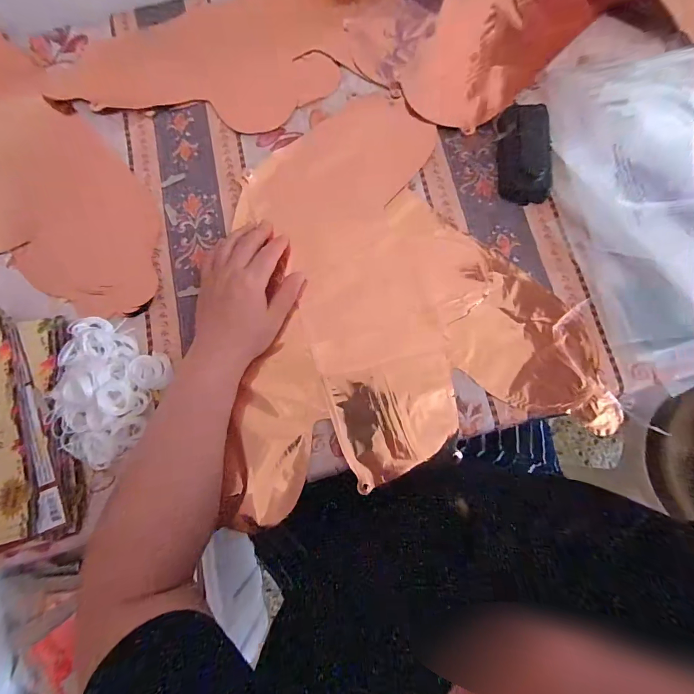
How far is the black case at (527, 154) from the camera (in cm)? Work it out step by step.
Edge pixels: (520, 104), (524, 206)
Actual size ≈ 10.9 cm
Size in pixels = √((524 - 520)² + (206 - 104)²) = 102 px
Focal length ≈ 360 px
Distance from the camera = focal length · actual size / size in pixels = 360 · 10.9 / 102 = 38.5 cm
